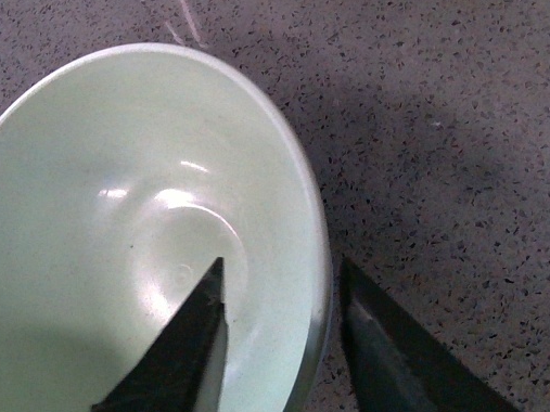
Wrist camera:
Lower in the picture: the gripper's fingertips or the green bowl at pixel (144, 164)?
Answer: the gripper's fingertips
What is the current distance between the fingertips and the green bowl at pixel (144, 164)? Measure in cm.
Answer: 9.2 cm
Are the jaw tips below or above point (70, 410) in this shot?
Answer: above
